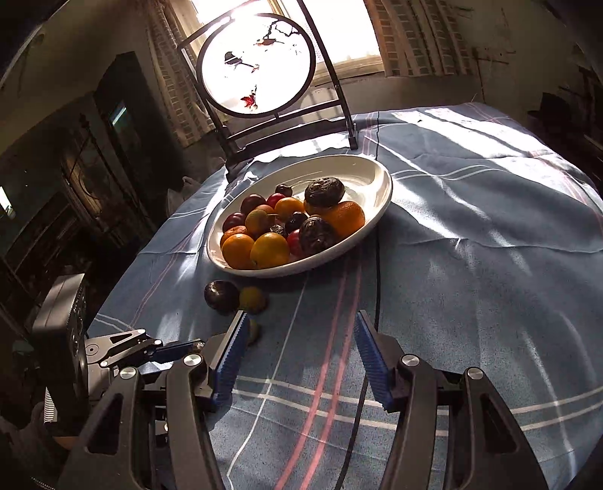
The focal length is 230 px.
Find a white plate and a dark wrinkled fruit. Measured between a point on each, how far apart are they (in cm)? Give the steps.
White plate: at (367, 181), depth ≈ 30.4 cm
Dark wrinkled fruit: at (325, 191), depth ≈ 22.9 cm
Offset in the image plane ≈ 7.8 cm
Depth offset = 30.4 − 22.9 = 7.5 cm
Distance = √(offset in the image plane² + depth offset²) = √(7.8² + 7.5²) = 10.8 cm
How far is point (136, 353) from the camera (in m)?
0.162
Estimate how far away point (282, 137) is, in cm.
55.1
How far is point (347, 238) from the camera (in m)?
0.200
